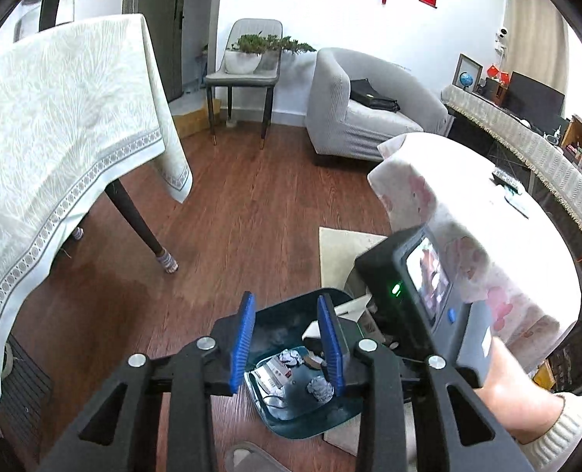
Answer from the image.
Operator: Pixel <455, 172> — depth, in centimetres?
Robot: 30.7 cm
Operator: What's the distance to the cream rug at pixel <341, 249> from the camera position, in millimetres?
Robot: 861 mm
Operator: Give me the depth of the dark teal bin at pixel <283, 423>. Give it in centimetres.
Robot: 42.6 cm
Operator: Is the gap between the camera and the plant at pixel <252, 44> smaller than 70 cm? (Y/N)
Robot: N
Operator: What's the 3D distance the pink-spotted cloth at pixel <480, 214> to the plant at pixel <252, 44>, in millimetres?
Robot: 1269 mm
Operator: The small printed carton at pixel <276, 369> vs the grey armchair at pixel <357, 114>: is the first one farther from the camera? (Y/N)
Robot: N
